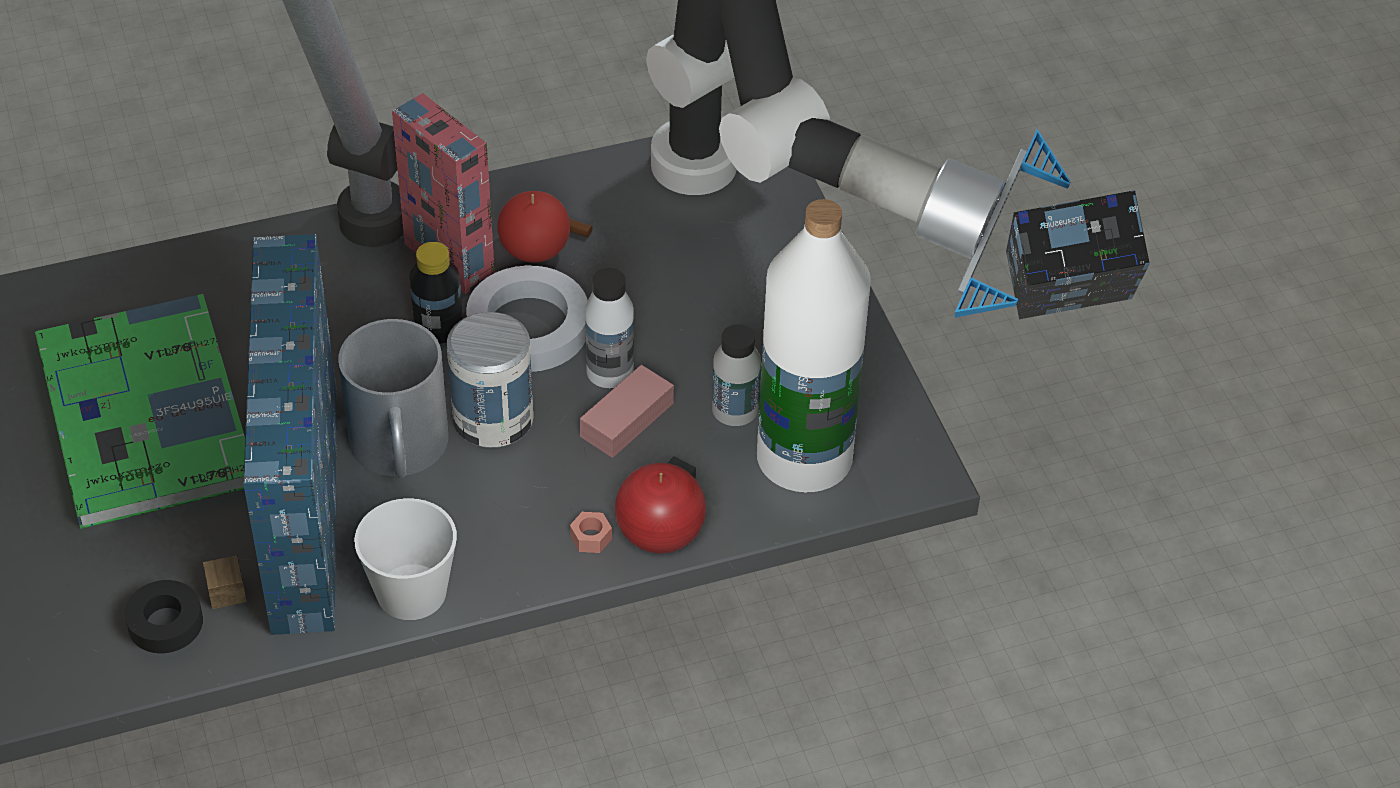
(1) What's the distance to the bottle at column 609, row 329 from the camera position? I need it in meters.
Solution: 2.30m.
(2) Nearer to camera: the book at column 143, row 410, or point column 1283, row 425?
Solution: The book at column 143, row 410.
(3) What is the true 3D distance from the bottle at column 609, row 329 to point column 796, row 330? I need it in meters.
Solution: 0.24m.
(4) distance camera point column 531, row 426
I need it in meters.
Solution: 2.33m.
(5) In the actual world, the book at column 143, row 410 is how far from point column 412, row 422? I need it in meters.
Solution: 0.26m.
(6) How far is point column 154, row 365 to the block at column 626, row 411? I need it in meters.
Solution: 0.44m.
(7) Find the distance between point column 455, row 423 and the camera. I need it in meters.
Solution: 2.31m.
